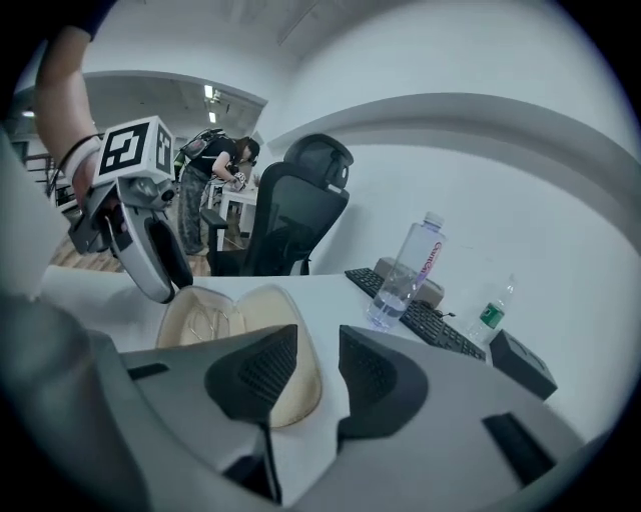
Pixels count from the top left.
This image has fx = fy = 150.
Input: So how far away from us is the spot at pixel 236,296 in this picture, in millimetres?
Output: 231 mm
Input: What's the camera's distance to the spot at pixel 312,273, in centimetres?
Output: 101.9 cm
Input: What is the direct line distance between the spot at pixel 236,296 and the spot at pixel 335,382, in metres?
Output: 0.197 m
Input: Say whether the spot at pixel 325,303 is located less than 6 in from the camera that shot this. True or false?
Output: False
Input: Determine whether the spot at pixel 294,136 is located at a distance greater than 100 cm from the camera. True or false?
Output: True
